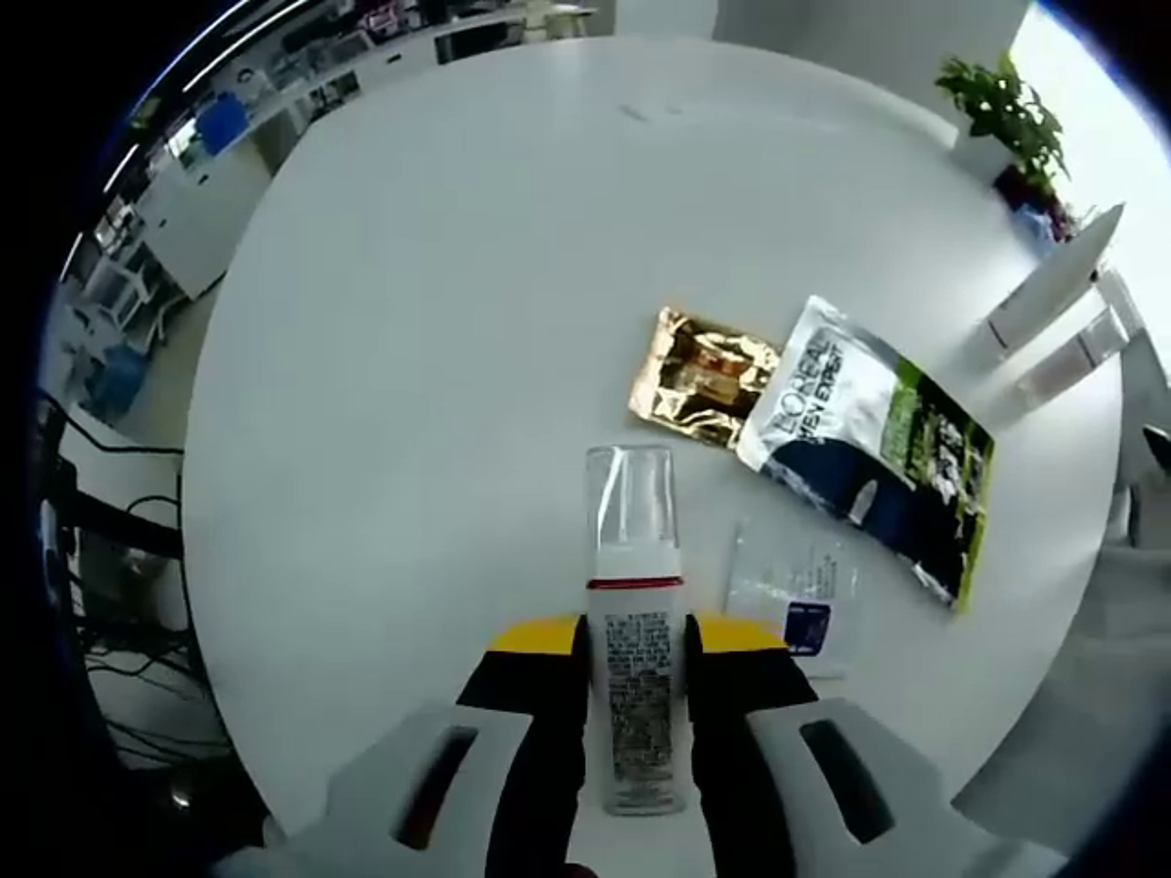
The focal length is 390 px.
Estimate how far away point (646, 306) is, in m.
0.178
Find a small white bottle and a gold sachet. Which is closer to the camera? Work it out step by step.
Small white bottle: pixel (635, 613), depth ≈ 9.8 cm
Gold sachet: pixel (705, 374), depth ≈ 16.6 cm
Compare the depths: 9.8 < 16.6
Answer: small white bottle
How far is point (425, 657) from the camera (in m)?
0.121
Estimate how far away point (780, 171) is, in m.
0.241
